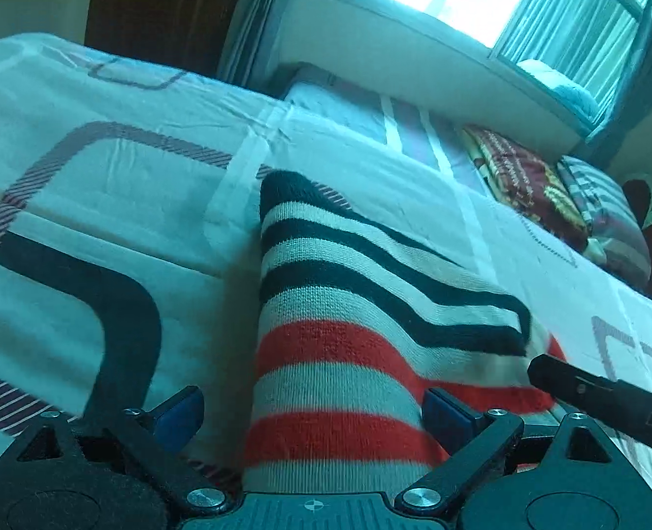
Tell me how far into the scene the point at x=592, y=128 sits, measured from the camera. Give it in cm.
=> 166.6
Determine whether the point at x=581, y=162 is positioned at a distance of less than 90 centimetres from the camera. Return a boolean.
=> false
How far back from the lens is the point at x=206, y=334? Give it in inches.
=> 6.9
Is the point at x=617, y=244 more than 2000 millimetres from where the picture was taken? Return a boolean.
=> false
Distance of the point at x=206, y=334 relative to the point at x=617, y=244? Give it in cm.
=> 174.1
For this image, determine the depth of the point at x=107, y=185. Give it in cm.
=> 20.4
